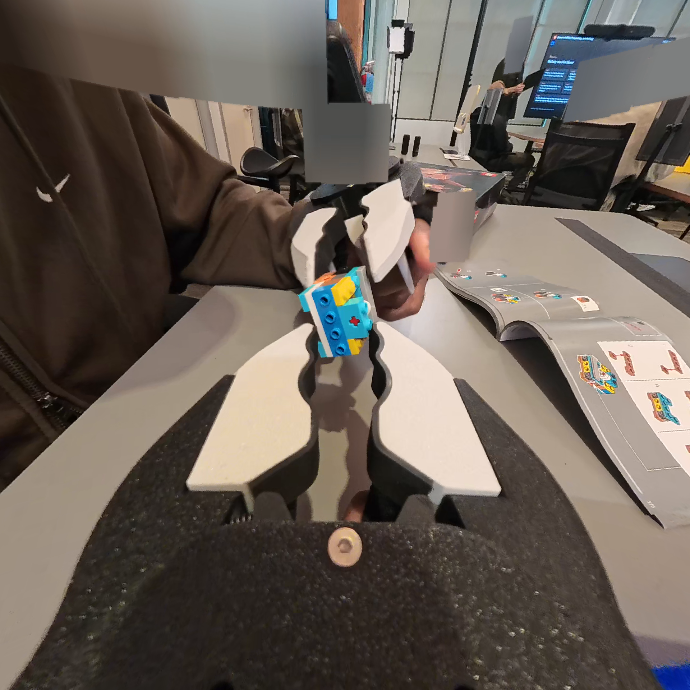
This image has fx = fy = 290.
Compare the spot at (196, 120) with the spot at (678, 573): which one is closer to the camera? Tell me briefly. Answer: The spot at (678, 573), I think.
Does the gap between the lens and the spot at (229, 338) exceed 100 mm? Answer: Yep
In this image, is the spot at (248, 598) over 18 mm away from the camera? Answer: Yep
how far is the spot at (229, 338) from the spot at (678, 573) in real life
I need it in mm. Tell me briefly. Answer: Straight line: 338 mm.
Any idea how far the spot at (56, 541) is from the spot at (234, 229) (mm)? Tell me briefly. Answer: Roughly 311 mm.
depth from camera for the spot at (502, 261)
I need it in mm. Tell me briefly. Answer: Looks like 444 mm.
